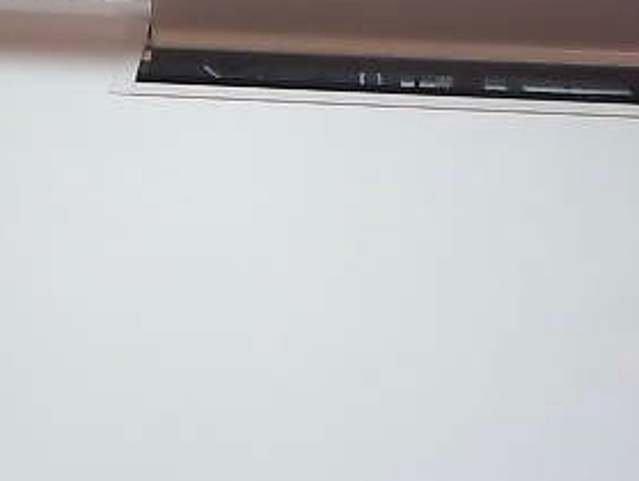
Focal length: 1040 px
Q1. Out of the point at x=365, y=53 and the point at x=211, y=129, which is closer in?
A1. point at x=211, y=129

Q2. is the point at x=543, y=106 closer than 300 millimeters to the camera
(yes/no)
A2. no

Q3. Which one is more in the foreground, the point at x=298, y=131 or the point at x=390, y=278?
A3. point at x=390, y=278

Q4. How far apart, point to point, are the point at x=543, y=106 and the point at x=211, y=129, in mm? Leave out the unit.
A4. 184

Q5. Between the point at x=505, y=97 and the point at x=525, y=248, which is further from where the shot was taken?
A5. point at x=505, y=97

